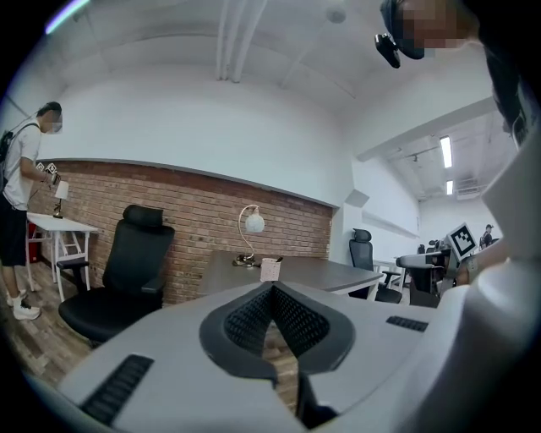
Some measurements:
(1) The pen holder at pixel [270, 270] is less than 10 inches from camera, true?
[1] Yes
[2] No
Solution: 2
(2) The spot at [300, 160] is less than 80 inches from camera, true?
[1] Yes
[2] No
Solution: 1
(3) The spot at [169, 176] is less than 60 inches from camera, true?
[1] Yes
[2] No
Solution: 1
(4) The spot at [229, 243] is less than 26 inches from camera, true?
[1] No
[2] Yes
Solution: 1
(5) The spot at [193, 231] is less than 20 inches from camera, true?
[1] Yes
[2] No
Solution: 2
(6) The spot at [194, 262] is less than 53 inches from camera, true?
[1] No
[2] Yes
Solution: 2
